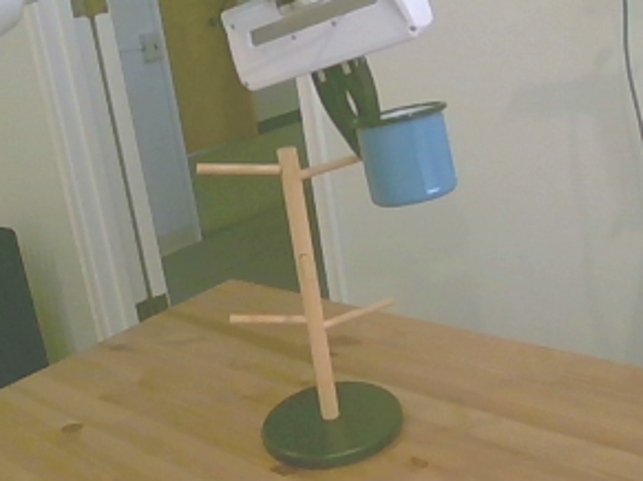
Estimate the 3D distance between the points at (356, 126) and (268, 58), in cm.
10.4
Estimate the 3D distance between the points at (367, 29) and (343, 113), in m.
0.088
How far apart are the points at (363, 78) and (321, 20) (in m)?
0.064
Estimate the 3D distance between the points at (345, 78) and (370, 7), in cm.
7.4
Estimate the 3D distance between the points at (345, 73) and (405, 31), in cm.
7.7
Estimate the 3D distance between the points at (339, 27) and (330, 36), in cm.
1.3
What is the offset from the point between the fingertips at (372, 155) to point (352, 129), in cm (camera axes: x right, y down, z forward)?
-1.8, -2.4, -1.4
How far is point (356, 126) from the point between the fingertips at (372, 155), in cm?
3.4
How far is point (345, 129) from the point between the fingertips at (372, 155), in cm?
3.6
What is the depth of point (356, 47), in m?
0.761
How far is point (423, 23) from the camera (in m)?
0.739
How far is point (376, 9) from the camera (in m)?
0.738
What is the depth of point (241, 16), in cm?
80.6
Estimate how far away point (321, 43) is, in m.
0.776
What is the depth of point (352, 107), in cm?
79.4
